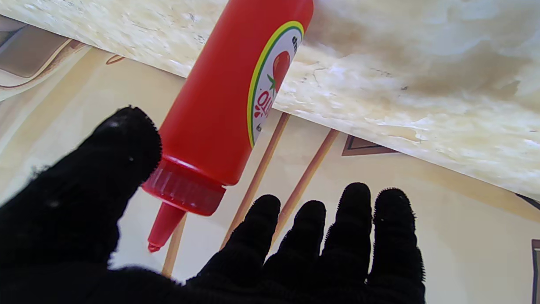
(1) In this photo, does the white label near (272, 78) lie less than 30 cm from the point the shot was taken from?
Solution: Yes
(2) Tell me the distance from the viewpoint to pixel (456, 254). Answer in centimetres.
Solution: Approximately 26.9 cm
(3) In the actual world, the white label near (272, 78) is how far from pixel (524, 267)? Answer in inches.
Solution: Approximately 13.6 in
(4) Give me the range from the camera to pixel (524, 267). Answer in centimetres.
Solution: Approximately 25.3 cm
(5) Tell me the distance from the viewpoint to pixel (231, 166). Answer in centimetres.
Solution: Approximately 10.6 cm
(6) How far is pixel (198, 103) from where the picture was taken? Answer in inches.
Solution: Approximately 4.0 in
